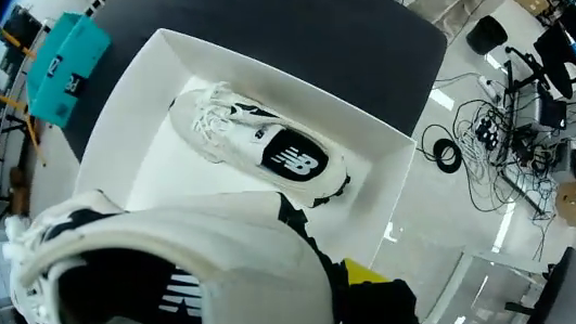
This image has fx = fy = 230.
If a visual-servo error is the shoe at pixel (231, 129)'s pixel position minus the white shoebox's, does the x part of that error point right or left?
right
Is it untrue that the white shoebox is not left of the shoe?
yes
